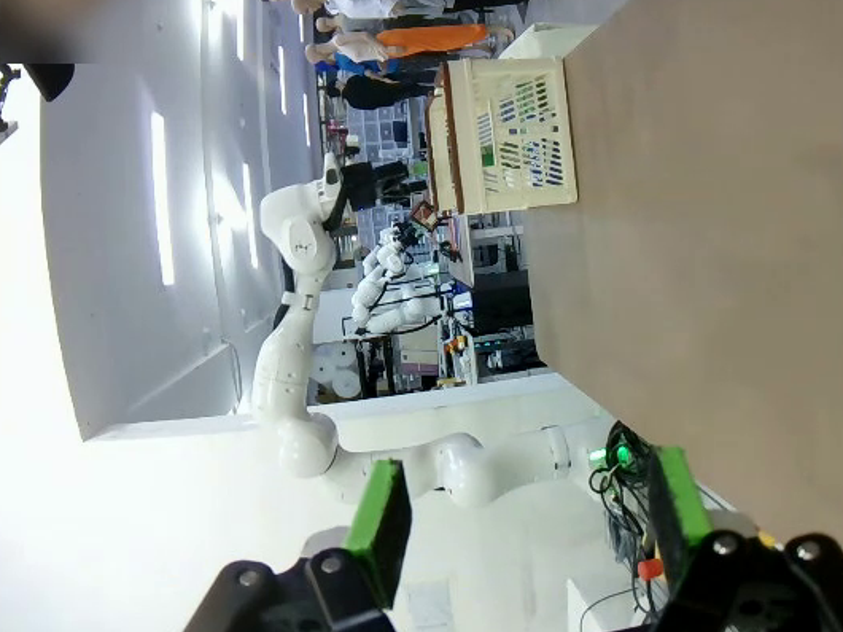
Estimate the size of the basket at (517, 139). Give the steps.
Actual size ≈ 23.6 cm
Edges: (504, 59), (522, 210)
Size in the image = √((522 - 504)² + (210 - 59)²) = 152 px
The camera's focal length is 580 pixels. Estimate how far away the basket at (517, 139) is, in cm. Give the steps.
Depth = focal length · actual size / size in the image = 580 · 23.6 / 152 = 90.1 cm
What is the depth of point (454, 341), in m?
2.915
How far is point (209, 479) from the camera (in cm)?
182.7
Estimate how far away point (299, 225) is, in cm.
101.6
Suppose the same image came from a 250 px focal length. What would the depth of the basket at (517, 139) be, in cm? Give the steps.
Depth = focal length · actual size / size in the image = 250 · 23.6 / 152 = 38.8 cm
